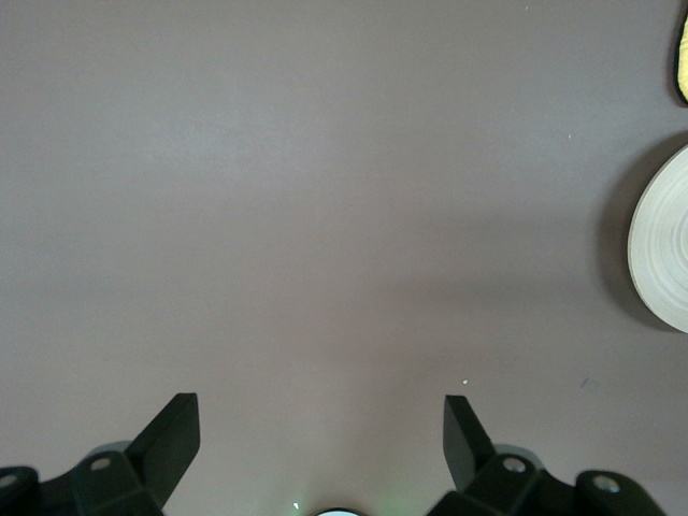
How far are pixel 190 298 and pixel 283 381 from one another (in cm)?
19.5

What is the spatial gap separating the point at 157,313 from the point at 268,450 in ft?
0.954

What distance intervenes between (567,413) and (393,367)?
0.291 meters

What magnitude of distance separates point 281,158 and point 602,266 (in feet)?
1.638

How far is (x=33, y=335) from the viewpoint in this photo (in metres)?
0.663

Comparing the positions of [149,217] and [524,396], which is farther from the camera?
[524,396]

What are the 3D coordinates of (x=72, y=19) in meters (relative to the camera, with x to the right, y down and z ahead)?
(-0.376, -0.332, 0.566)

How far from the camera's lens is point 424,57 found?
22.16 inches

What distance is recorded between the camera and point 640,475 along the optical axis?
26.93 inches

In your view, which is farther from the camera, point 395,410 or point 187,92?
point 395,410

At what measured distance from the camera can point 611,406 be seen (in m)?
0.661

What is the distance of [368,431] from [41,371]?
1.785 ft

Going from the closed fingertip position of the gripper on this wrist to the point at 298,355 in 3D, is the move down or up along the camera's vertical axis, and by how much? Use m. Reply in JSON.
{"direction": "down", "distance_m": 0.084}

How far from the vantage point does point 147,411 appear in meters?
0.685

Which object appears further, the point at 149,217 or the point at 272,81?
the point at 149,217

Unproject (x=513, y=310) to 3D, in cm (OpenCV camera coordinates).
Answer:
(25.3, 7.2, 63.3)

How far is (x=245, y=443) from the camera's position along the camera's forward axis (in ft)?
2.270

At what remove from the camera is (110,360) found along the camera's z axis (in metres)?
0.669

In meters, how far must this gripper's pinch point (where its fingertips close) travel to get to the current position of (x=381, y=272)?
0.467

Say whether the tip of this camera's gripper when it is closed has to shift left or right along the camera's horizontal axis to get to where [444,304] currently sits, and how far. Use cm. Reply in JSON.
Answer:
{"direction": "right", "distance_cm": 15.8}

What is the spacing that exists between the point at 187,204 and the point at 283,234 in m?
0.148

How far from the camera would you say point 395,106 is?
0.577m

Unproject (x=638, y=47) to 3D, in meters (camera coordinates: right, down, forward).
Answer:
(0.389, -0.288, 0.554)

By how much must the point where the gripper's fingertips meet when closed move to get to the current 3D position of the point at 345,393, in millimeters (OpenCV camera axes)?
(7, 149, 504)

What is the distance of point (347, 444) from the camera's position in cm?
68.7
